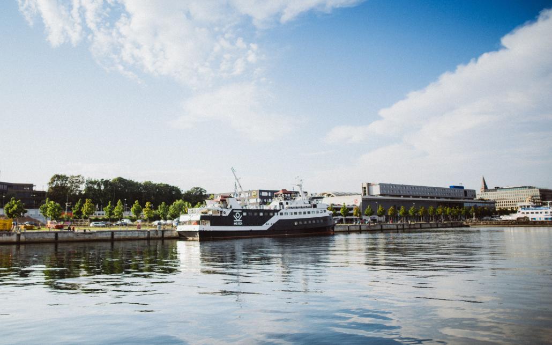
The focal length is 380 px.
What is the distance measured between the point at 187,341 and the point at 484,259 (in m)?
24.6

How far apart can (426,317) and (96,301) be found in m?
11.9

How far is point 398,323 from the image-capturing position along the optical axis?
35.0 ft

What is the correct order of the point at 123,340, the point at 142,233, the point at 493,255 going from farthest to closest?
1. the point at 142,233
2. the point at 493,255
3. the point at 123,340

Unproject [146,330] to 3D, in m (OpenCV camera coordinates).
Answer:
(-3.62, 4.43, 10.60)

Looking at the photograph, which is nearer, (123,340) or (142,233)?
(123,340)

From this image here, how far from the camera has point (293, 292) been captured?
15852 mm

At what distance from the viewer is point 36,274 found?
2300cm

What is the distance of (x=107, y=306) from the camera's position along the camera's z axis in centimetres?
1388

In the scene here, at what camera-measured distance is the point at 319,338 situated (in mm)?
9508

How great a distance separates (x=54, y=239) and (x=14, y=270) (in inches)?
1486

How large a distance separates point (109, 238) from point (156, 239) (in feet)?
29.7

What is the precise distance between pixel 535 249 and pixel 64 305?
39072 millimetres

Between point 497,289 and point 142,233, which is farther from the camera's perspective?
point 142,233

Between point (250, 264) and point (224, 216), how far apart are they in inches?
1678

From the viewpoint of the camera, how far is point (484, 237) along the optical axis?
195 ft

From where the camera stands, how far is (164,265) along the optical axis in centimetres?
2839

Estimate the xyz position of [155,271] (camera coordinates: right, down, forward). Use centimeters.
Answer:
(-783, 642, 2466)

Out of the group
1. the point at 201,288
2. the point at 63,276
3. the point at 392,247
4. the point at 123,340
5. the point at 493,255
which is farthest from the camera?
the point at 392,247

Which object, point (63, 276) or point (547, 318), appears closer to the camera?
point (547, 318)

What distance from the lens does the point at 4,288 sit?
18.1m

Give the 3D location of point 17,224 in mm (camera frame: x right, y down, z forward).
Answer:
(-50021, 9952, 73250)

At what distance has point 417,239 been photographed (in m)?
59.5
